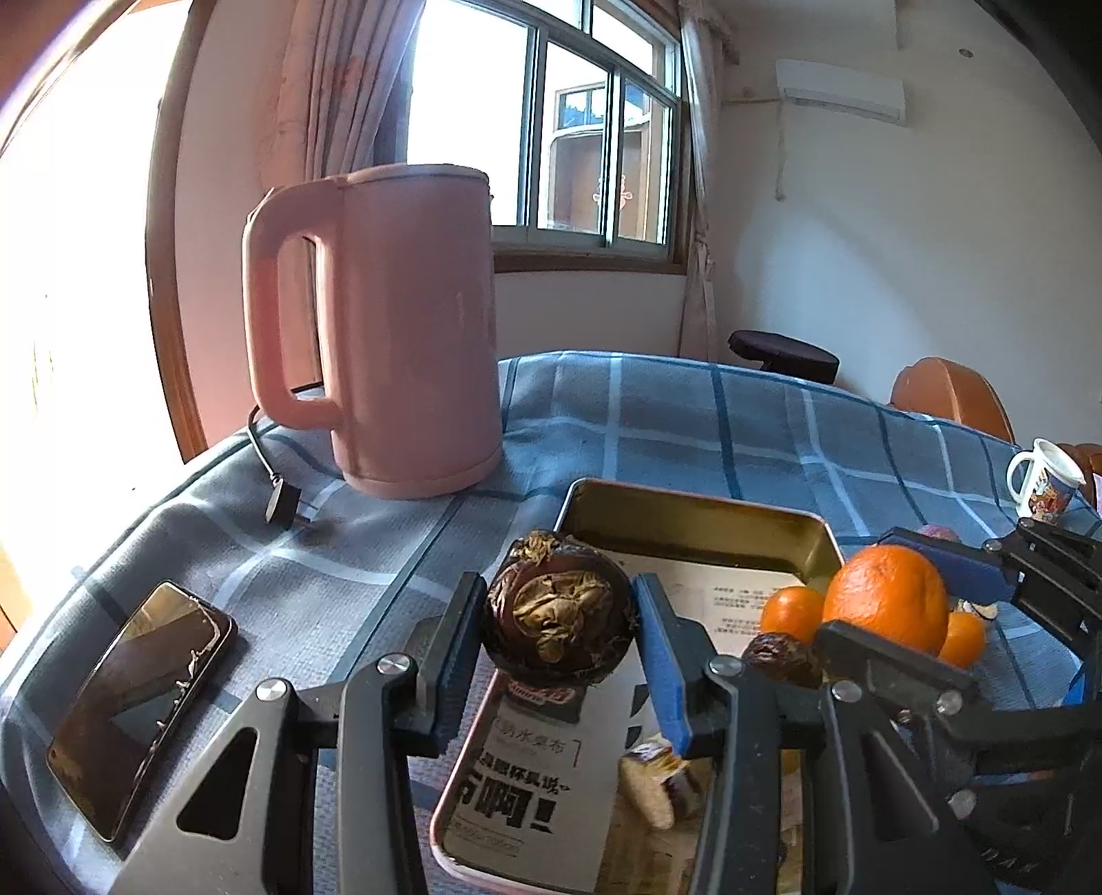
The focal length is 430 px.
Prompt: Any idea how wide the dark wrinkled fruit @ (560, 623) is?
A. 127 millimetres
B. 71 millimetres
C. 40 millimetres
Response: C

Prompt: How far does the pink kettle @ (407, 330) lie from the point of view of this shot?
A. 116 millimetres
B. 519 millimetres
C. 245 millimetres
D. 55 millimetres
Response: C

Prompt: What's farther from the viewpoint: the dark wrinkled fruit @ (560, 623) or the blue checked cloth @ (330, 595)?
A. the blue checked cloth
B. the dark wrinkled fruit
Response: A

